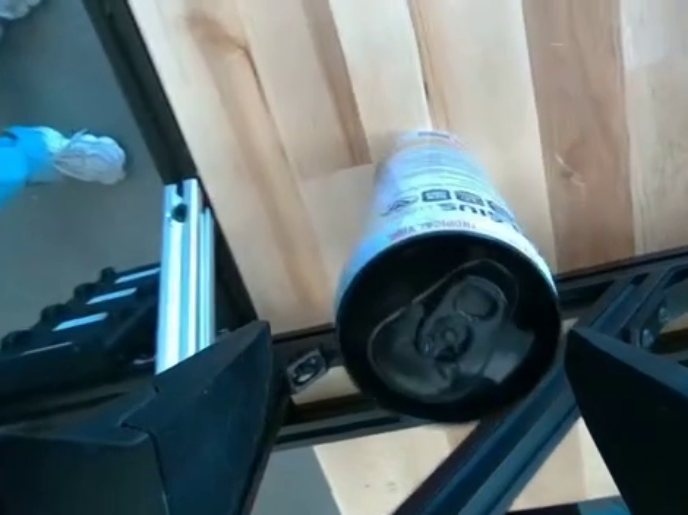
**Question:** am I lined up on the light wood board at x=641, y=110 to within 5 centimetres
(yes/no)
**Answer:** no

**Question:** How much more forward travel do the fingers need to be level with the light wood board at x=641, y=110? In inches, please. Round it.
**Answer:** Around 6 inches to go.

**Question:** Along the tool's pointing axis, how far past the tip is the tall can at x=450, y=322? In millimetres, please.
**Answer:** Around 6 millimetres to go.

